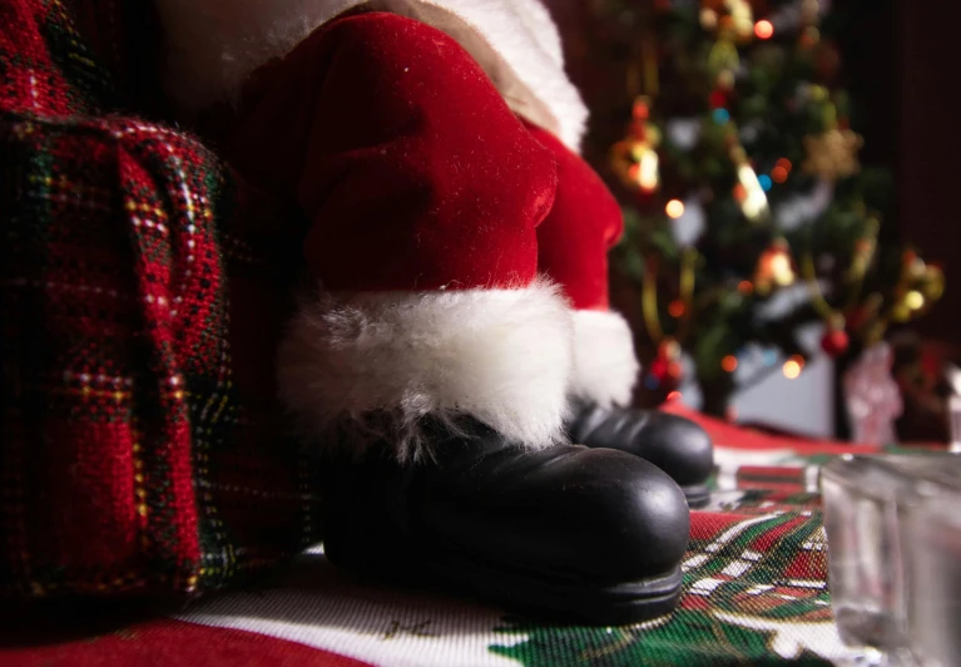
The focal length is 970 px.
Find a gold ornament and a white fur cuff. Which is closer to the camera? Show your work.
Gold ornament: pixel (639, 152), depth ≈ 58.9 cm
White fur cuff: pixel (429, 365), depth ≈ 21.6 cm
Comparison: 21.6 < 58.9
Answer: white fur cuff
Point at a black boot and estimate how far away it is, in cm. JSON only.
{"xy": [515, 527], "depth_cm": 20.5}
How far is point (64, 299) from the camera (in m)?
0.195
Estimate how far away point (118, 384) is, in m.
0.199
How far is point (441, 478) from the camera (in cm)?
21.9
